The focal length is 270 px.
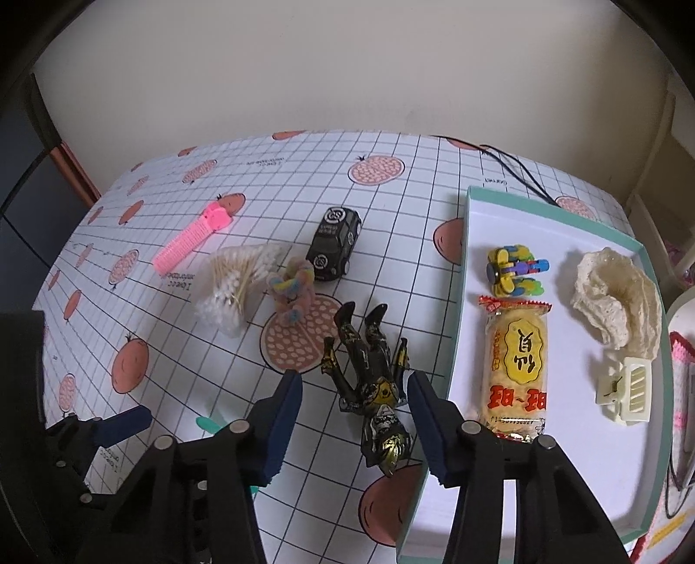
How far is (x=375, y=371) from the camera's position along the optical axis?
0.478 ft

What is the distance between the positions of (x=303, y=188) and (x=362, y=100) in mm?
233

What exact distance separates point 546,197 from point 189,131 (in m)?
0.689

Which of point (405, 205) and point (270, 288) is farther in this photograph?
point (405, 205)

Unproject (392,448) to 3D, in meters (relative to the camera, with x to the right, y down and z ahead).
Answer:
(0.021, 0.073, 0.121)

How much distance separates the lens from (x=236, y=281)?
173 mm

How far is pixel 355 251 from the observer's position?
0.727 feet

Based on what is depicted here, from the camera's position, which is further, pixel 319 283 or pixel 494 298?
pixel 319 283

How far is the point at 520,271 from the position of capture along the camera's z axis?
16.0 centimetres

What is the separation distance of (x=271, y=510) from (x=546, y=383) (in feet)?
0.630

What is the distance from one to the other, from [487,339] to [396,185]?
7.41 inches

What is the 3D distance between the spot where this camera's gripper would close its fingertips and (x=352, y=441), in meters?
0.051

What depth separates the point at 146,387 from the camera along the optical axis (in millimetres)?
175

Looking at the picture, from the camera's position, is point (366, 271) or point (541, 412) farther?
point (366, 271)

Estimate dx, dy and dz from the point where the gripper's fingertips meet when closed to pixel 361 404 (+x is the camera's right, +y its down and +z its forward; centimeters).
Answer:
(0.4, 1.8, 1.0)

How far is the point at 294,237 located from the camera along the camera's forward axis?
9.25 inches

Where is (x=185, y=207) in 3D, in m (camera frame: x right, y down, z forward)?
(-0.227, -0.133, 0.297)

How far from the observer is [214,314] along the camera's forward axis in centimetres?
16.9

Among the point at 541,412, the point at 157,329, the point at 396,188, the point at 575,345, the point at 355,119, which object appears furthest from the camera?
the point at 355,119

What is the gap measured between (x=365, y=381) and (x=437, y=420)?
0.069 m

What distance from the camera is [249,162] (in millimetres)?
326

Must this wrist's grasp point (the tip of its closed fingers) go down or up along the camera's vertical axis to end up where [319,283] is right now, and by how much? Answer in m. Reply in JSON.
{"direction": "up", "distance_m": 0.053}

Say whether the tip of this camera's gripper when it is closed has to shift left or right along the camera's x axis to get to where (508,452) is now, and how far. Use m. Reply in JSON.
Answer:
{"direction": "right", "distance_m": 0.044}

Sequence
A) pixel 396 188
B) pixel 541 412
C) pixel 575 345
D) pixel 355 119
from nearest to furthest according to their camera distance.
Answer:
1. pixel 541 412
2. pixel 575 345
3. pixel 396 188
4. pixel 355 119

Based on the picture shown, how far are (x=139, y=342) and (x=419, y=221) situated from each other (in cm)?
29.5

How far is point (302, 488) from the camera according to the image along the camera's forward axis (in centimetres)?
13.6

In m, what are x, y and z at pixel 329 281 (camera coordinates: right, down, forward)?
(-0.018, -0.018, 0.207)
